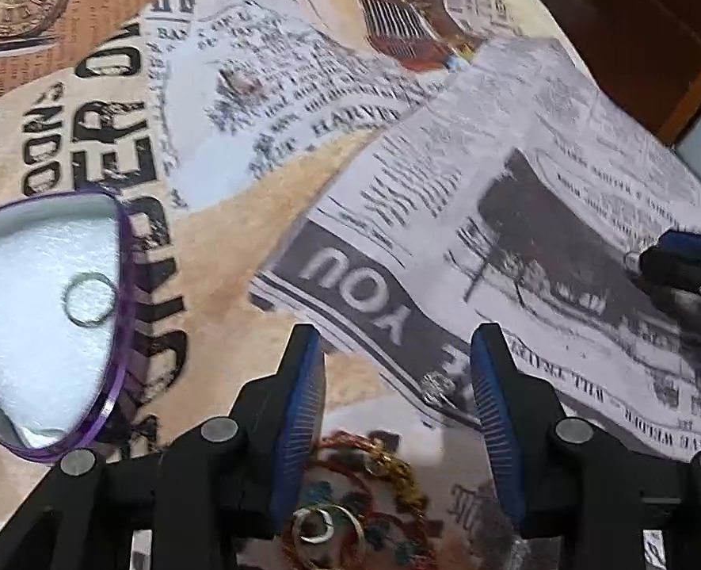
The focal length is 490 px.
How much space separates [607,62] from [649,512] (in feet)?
6.190

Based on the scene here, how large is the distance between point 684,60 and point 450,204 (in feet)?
6.143

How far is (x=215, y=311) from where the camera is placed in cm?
17.4

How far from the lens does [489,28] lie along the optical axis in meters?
0.409

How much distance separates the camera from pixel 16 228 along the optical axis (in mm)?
163

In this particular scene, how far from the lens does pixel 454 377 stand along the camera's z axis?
16.1 centimetres

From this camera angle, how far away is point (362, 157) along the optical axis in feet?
0.639

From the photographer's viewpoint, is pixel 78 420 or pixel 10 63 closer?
pixel 78 420

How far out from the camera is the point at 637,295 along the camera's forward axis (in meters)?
0.202

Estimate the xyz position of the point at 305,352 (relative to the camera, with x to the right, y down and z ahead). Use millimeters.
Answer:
(-10, 16, 112)

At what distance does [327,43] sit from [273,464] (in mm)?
250

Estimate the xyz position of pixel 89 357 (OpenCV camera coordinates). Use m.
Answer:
(-0.090, 0.028, 0.150)

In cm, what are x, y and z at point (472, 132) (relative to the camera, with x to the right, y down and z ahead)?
(6.2, -7.7, 23.5)

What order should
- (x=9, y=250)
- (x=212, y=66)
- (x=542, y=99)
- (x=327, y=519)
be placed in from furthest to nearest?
(x=542, y=99) > (x=212, y=66) > (x=9, y=250) > (x=327, y=519)

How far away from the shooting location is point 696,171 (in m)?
1.032

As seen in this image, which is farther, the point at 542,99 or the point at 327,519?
the point at 542,99

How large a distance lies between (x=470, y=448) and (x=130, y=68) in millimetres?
252

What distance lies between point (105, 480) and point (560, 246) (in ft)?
0.672

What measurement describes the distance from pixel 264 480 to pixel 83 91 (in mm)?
231

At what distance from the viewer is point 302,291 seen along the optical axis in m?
0.164

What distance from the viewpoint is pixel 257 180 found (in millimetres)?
207

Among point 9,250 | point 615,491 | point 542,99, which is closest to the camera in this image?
point 615,491

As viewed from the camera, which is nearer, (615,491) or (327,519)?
(615,491)
